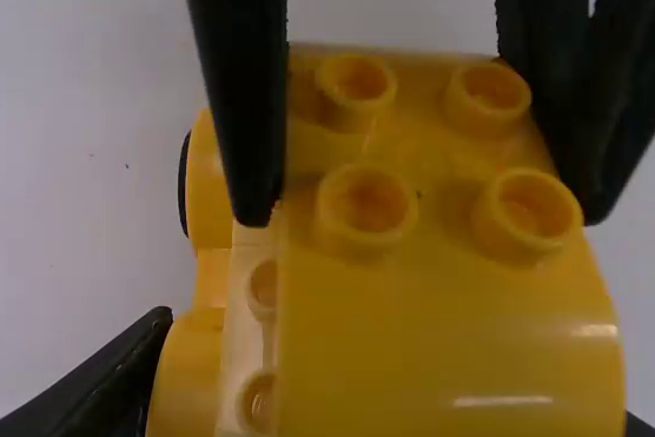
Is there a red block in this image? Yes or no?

no

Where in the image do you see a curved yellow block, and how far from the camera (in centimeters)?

(436, 316), 4cm

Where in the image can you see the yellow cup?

not in frame

